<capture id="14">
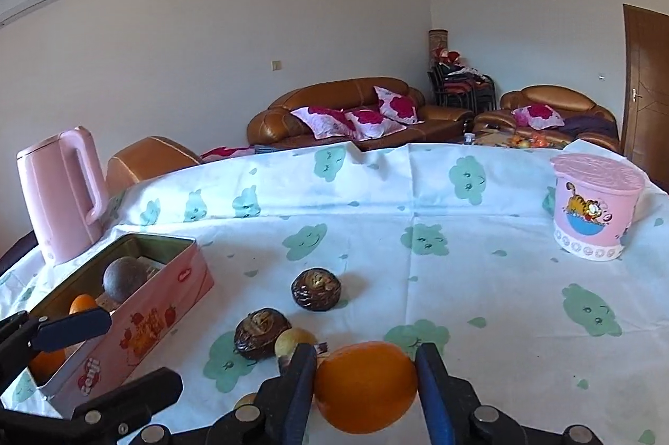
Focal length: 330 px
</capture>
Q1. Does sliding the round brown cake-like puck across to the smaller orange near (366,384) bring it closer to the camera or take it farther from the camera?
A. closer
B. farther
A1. A. closer

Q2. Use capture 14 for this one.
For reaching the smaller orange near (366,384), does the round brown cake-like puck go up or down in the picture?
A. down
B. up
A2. A. down

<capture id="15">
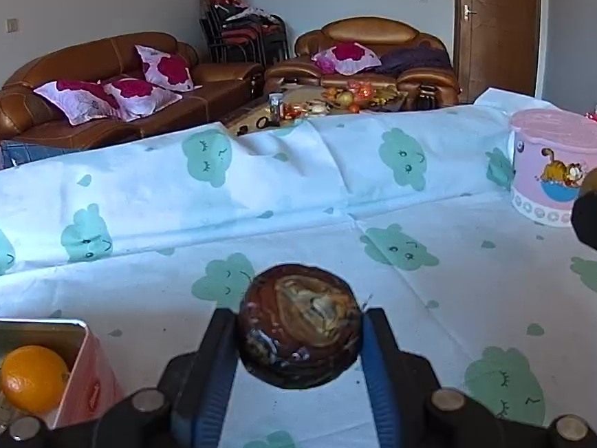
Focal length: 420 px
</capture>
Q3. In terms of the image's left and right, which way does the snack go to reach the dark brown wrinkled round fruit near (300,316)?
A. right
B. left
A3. A. right

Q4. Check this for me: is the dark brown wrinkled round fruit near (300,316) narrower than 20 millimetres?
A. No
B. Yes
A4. A. No

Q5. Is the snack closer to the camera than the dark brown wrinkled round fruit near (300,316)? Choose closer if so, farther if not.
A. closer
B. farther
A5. B. farther

